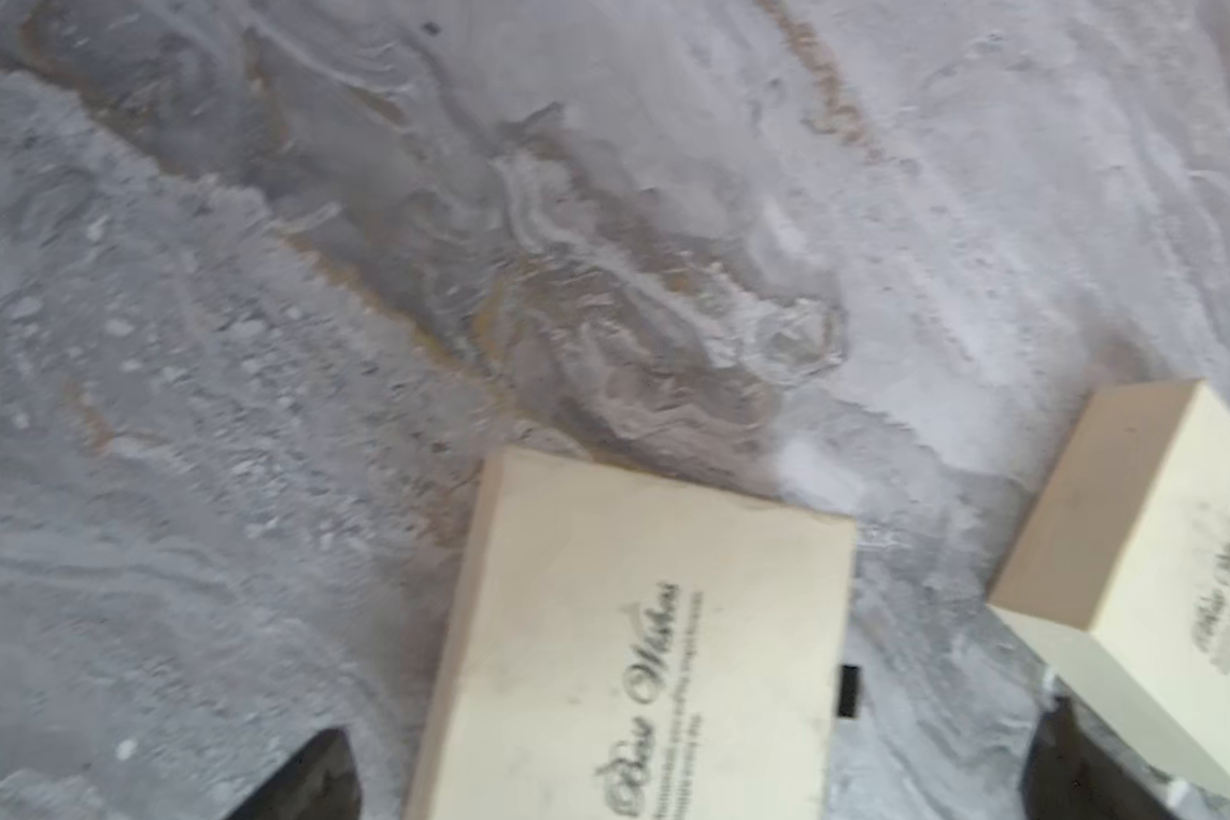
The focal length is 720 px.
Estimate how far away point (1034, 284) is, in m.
0.230
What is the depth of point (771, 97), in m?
0.203
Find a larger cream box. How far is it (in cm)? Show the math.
Pixel: (627, 734)
Edge pixels: (435, 687), (829, 736)
Span in the image = √((829 - 435)² + (736 - 687)²) = 397 px
Actual span ≈ 7.9 cm
Depth = focal length × actual span / span in the image = 720 × 7.9 / 397 = 14.3 cm
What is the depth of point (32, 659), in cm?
13.4
